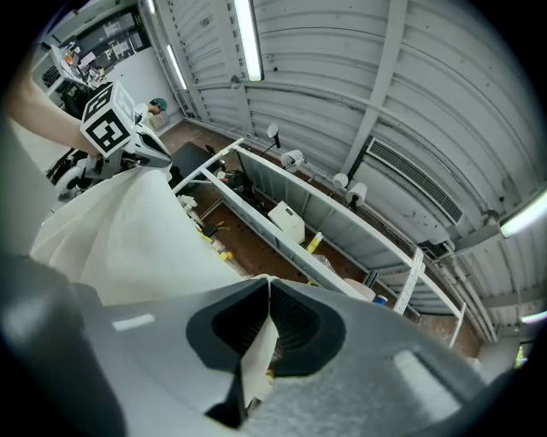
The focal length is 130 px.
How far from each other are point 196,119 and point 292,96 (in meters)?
3.357

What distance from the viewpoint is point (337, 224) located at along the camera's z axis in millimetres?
1012

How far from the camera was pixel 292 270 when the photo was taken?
1277mm

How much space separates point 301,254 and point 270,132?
1.281 m

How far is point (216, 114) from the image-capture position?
8.861 ft

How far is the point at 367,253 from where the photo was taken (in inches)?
37.33

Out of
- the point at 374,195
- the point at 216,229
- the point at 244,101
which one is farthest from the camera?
the point at 244,101

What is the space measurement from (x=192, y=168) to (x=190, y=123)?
333.1 centimetres

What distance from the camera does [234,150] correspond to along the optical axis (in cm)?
117.7

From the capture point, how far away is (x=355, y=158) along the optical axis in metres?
1.218

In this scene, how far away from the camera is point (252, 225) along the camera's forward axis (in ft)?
4.754

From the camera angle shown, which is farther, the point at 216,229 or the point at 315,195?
the point at 216,229

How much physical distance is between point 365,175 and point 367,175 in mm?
29

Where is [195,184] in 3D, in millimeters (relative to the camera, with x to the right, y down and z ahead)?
(-824, -345, 1269)

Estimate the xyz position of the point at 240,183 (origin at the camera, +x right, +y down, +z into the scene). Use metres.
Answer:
(-0.289, -0.317, 1.189)

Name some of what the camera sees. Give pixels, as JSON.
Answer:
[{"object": "shirt", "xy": [128, 230]}]

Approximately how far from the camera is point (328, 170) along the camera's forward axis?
1.845m

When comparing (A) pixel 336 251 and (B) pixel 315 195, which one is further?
(A) pixel 336 251
